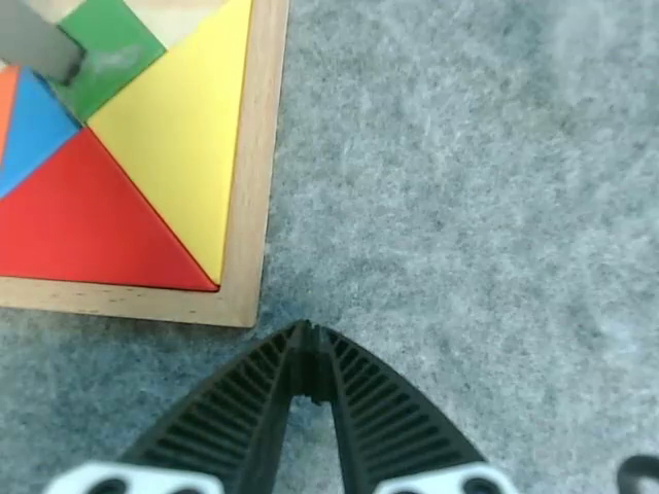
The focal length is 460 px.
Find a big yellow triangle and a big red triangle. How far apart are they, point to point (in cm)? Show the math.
Big yellow triangle: at (168, 128), depth ≈ 14.2 cm
Big red triangle: at (76, 223), depth ≈ 14.0 cm
Gap in the image plane ≈ 4.0 cm
Depth gap = 14.2 - 14.0 = 0.2 cm
Straight-line distance = √(gap in the image plane² + depth gap²) = √(4.0² + 0.2²) = 4.0 cm
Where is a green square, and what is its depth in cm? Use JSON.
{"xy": [119, 45], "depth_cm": 14.8}
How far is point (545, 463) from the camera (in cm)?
12.6
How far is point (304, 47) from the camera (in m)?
0.153
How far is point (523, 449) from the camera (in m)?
0.128
